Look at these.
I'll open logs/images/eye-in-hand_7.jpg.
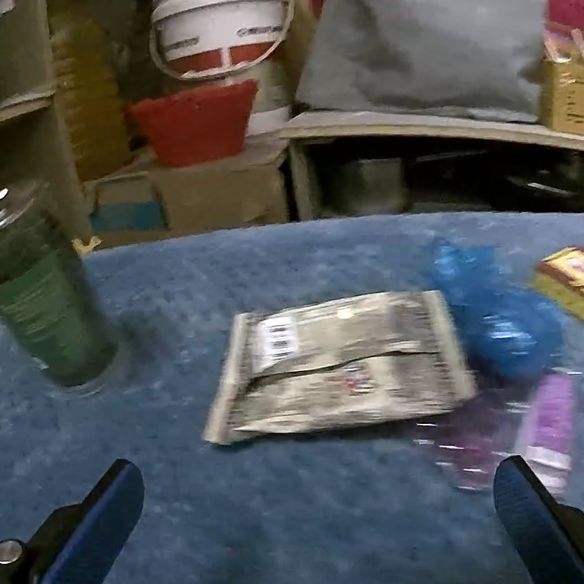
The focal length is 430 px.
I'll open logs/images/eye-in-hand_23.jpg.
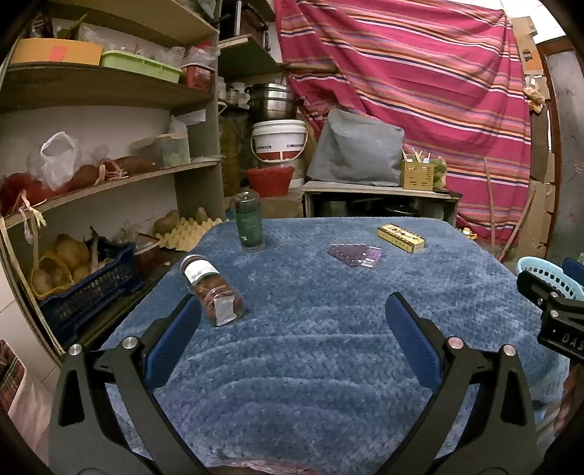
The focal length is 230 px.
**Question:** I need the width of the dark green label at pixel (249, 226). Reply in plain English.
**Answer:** Roughly 5.2 cm.

